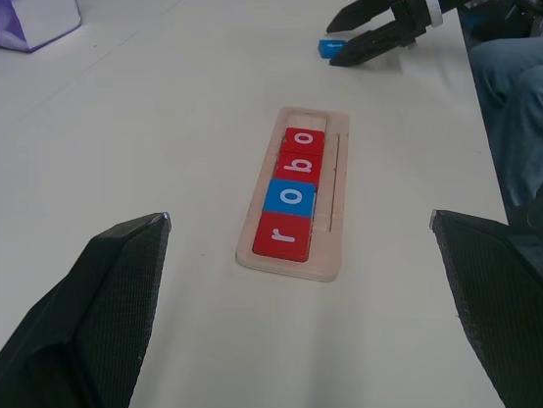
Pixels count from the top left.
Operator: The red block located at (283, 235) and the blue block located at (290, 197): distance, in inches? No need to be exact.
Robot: 1 in
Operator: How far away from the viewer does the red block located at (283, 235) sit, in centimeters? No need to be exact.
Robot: 20 cm
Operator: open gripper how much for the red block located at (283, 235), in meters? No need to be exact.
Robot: 0.03 m
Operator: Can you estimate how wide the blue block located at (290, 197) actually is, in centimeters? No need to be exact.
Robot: 3 cm
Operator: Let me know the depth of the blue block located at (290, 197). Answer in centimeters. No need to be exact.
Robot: 22 cm
